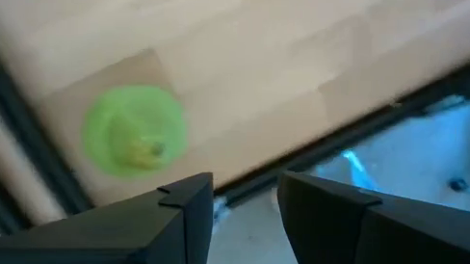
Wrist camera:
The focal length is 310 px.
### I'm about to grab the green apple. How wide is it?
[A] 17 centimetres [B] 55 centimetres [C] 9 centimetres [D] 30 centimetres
[C]

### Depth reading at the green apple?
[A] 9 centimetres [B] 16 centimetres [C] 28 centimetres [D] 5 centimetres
[C]

